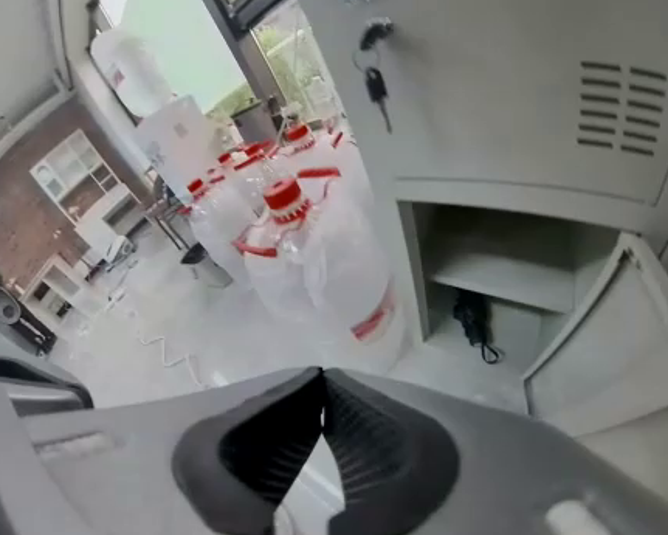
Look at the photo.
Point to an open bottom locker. x=518, y=238
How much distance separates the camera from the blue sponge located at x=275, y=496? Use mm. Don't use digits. Can't see any blue sponge.
